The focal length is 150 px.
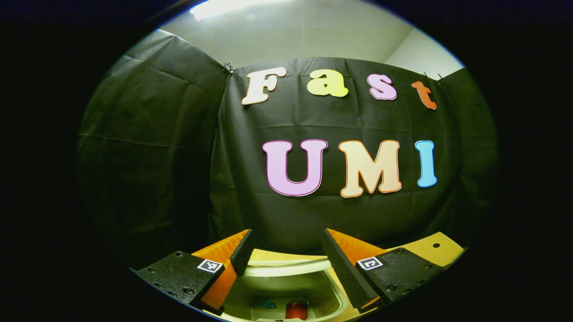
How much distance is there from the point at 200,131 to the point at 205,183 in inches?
12.76

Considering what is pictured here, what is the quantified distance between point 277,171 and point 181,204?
513 mm

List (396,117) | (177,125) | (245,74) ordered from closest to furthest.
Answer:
(177,125) → (396,117) → (245,74)

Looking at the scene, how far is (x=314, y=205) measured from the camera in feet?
2.10

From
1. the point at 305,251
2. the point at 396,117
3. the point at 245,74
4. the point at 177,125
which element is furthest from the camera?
the point at 245,74

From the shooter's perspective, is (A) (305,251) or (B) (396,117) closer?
(B) (396,117)

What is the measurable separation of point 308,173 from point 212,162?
0.54 m

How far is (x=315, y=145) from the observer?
645 mm

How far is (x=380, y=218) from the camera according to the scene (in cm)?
55.6

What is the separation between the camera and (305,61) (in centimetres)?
66.7

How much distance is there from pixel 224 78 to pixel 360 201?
3.845ft

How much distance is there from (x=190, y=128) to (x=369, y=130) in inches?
34.28

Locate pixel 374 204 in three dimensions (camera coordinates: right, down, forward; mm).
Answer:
(432, 233, 569)

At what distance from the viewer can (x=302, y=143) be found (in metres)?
0.66

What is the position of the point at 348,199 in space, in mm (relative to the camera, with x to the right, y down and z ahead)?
(295, 201, 604)

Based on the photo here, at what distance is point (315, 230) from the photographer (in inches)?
24.92

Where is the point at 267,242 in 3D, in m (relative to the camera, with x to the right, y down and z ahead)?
(-0.111, 0.525, 0.694)

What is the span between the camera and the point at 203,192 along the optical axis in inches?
26.61

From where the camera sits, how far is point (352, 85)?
620 mm

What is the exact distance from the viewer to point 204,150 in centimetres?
67.8

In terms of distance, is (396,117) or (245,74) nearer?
(396,117)

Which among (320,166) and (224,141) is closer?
(320,166)

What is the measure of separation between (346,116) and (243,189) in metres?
0.69
